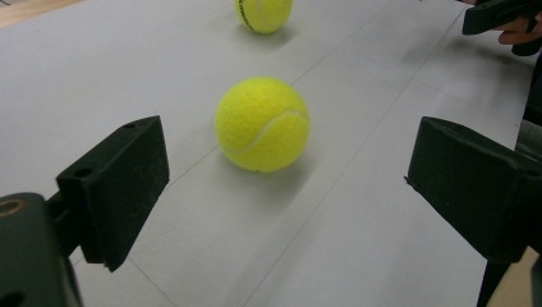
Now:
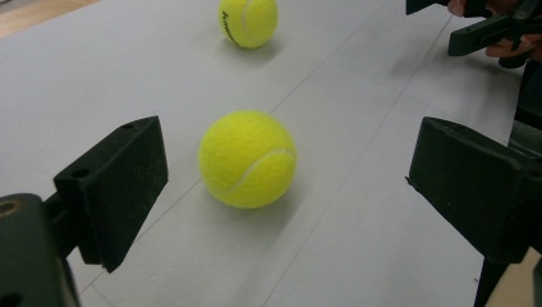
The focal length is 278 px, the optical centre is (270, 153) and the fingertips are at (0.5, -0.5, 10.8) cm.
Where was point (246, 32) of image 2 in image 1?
[261, 16]
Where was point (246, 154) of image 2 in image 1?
[262, 113]
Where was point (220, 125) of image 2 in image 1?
[237, 88]
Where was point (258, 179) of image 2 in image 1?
[274, 138]
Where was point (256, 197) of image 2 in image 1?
[270, 157]
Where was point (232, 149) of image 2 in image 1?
[248, 107]
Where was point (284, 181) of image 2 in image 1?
[298, 142]
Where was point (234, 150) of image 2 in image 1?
[251, 108]
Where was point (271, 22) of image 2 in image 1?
[286, 6]
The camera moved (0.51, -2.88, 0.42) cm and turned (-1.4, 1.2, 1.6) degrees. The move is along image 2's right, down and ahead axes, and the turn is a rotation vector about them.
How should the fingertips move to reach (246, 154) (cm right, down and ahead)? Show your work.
Match in image 1: (262, 113)
Lens distortion: small
Corrected for the turn = (262, 113) rotated by (1.4, -1.2, -1.6) degrees = (255, 106)
Parallax in y = 106 - 154 = -48 px
Pixels from centre = 106 - 153 = -47 px
Depth = (focal length * move down - pixels from centre * move ahead) / parallax = (278 * (-2.88) - (-47) * 0.42) / (-48) = (-800.64 - (-19.74)) / (-48) = -780.9 / (-48) = 16.3 cm
Right of the camera = (x - centre x) * depth / focal length = (246 - 270) * 16.3 / 278 = -1.4 cm
Down from the camera = (y - centre y) * depth / focal length = (154 - 153) * 16.3 / 278 = 0.1 cm
Offset = (right, down, depth) - fingertips = (-1.4, 0.1, 16.3) - (0.5, -0.5, 10.8) = (-1.9, 0.6, 5.5) cm
Would the fingertips close on that exact spot? no
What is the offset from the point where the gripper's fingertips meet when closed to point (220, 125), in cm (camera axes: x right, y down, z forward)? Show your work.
Match in image 1: (237, 88)
Lens distortion: small
Corrected for the turn = (237, 88) rotated by (1.4, -1.2, -1.6) degrees = (229, 82)
Parallax in y = 82 - 125 = -43 px
Pixels from centre = 82 - 153 = -71 px
Depth = (focal length * move down - pixels from centre * move ahead) / parallax = (278 * (-2.88) - (-71) * 0.42) / (-43) = (-800.64 - (-29.82)) / (-43) = -770.82 / (-43) = 17.9 cm
Right of the camera = (x - centre x) * depth / focal length = (220 - 270) * 17.9 / 278 = -3.2 cm
Down from the camera = (y - centre y) * depth / focal length = (125 - 153) * 17.9 / 278 = -1.8 cm
Offset = (right, down, depth) - fingertips = (-3.2, -1.8, 17.9) - (0.5, -0.5, 10.8) = (-3.7, -1.3, 7.1) cm
Would the fingertips close on that exact spot? no
